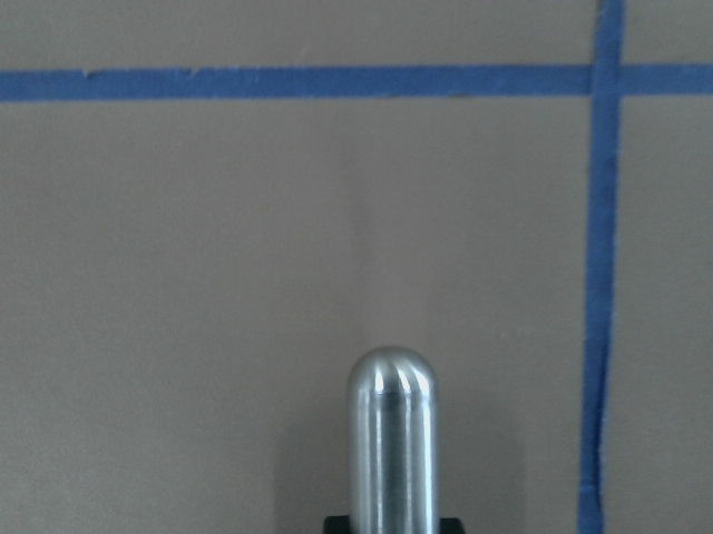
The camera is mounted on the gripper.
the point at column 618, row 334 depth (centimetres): 17.5
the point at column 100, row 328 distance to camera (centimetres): 17.4
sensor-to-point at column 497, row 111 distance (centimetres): 16.9
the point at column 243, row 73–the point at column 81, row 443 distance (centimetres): 13.6
